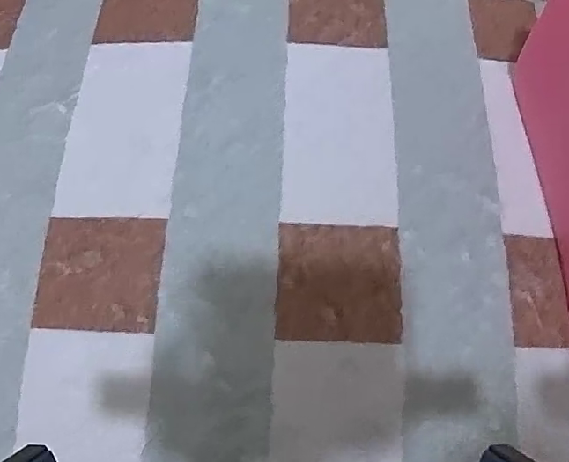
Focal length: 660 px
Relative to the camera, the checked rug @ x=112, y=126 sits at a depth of 405 millimetres.
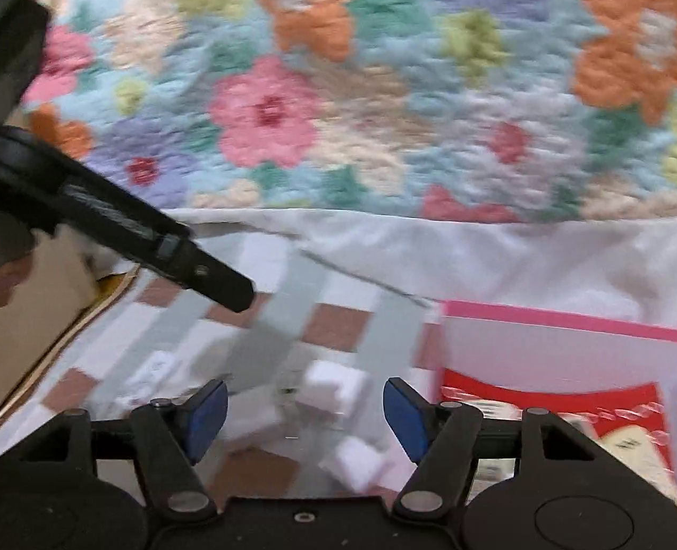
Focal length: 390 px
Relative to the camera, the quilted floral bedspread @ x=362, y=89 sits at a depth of 378 millimetres.
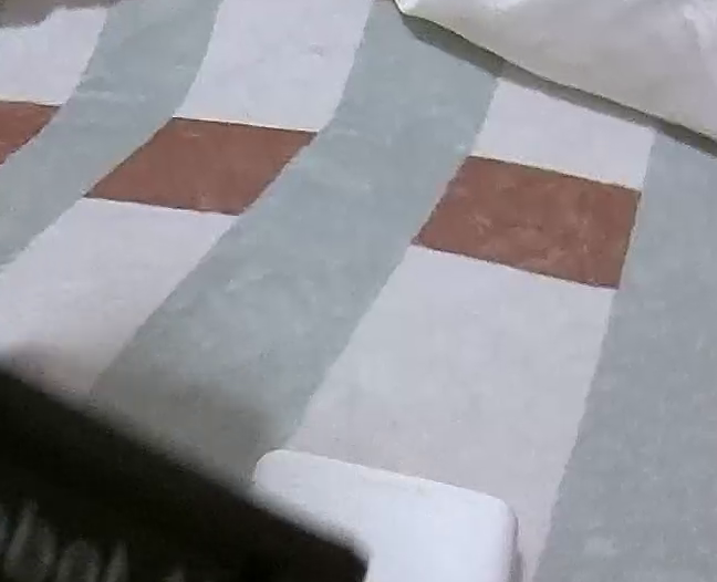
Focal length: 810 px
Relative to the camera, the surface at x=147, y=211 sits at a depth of 302 millimetres.
